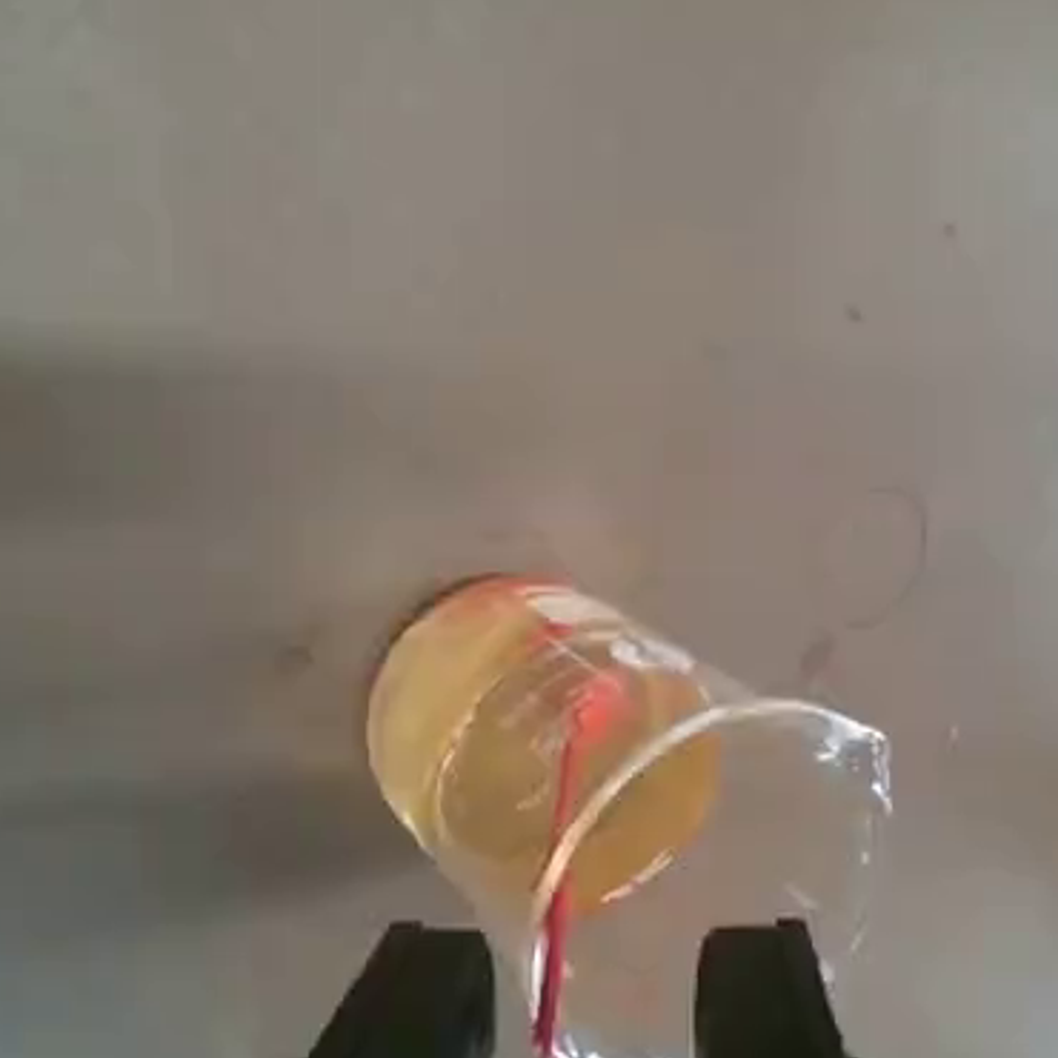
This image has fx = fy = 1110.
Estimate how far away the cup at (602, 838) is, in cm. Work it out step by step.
Real span ≈ 7.0 cm
Opposite edges: (529, 998), (688, 656)
Span in the image = √((688 - 529)² + (998 - 656)²) = 377 px
Depth = focal length × real span / span in the image = 1110 × 7.0 / 377 = 20.6 cm
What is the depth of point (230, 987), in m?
0.26
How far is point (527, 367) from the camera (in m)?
0.25
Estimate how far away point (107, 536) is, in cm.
21.2
